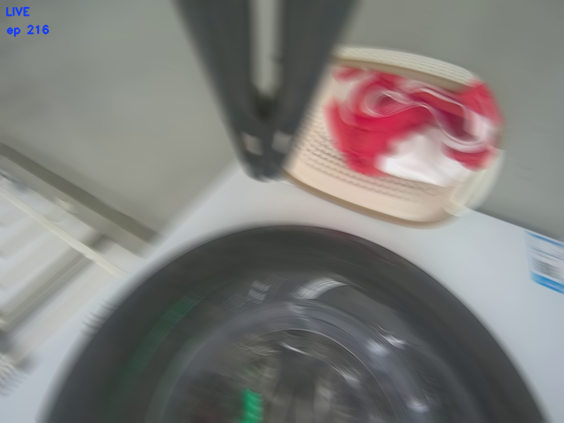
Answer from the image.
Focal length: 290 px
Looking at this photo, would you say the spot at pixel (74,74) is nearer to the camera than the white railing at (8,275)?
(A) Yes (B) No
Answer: (A) Yes
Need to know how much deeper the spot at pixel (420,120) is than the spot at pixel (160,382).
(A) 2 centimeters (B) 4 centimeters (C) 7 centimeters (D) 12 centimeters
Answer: (D) 12 centimeters
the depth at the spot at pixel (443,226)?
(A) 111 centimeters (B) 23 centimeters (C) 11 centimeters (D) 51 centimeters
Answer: (D) 51 centimeters
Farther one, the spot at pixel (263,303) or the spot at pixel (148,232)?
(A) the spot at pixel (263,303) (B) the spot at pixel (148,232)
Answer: (B) the spot at pixel (148,232)
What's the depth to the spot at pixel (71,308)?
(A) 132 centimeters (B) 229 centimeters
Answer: (A) 132 centimeters
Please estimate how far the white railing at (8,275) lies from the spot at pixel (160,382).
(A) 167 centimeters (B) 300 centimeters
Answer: (A) 167 centimeters
